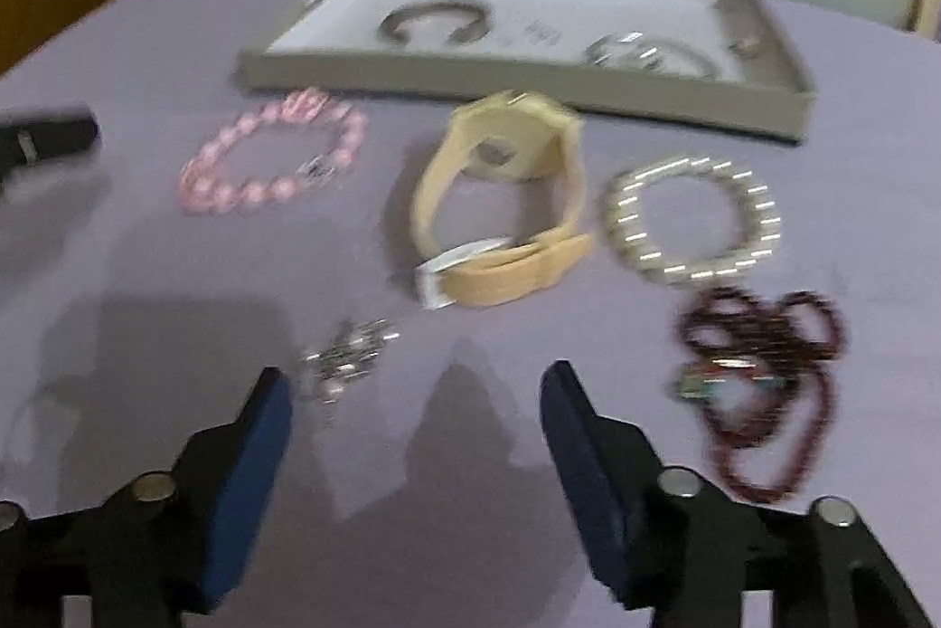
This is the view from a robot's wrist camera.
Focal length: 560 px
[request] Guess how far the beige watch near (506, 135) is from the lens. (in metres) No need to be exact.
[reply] 0.20 m
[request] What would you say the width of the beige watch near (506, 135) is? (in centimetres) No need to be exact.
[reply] 6 cm
